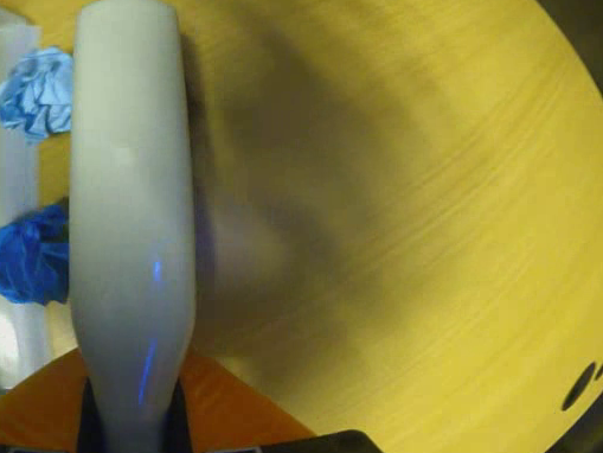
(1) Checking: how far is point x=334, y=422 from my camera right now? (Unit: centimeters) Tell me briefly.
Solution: The camera is separated from point x=334, y=422 by 18.4 cm.
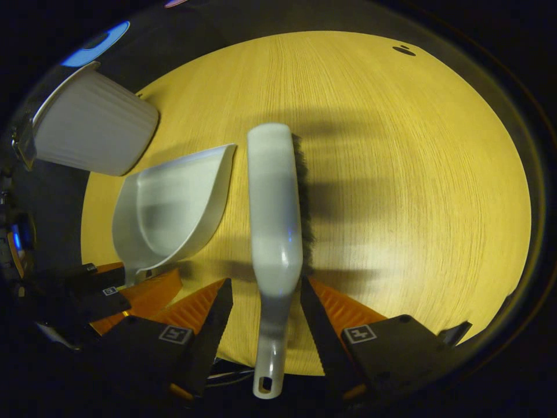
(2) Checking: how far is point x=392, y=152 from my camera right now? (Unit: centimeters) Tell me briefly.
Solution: The camera is separated from point x=392, y=152 by 14.2 cm.
